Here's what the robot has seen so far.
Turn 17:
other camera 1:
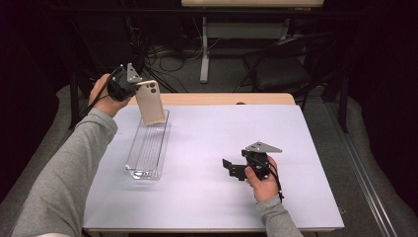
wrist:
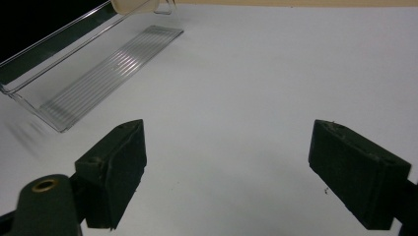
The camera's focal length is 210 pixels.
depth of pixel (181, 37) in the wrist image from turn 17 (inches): 14.1
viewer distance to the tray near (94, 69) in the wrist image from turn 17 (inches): 13.9
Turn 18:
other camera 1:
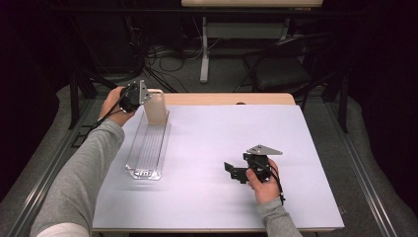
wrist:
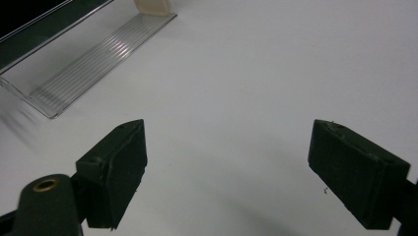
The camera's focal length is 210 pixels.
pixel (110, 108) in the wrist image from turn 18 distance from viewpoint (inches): 9.7
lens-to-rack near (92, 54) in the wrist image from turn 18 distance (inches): 13.4
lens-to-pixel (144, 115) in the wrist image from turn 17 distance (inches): 9.9
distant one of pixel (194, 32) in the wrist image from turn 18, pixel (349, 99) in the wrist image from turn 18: pixel (194, 32) in the wrist image from turn 18
